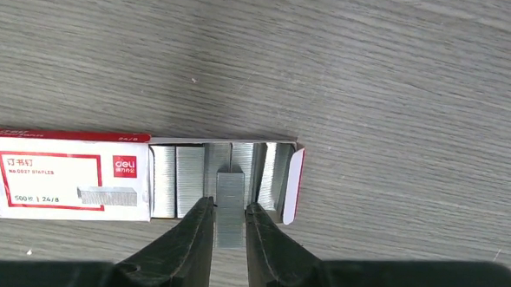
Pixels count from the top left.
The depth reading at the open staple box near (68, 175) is 14.5 centimeters.
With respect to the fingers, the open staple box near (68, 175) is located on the left.
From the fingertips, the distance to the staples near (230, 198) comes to 0.8 centimeters.
